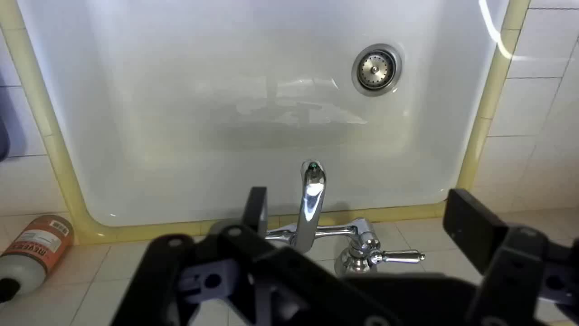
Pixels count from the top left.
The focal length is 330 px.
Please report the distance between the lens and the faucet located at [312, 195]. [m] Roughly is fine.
Approx. 0.39 meters
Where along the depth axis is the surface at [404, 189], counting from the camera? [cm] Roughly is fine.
Approx. 68 centimeters
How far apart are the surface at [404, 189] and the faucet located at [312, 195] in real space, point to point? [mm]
Approx. 357 millimeters
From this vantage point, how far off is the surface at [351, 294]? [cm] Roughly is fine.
Approx. 8 centimeters
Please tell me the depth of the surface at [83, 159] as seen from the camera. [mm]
Approx. 533 millimeters
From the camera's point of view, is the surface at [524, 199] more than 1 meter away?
No
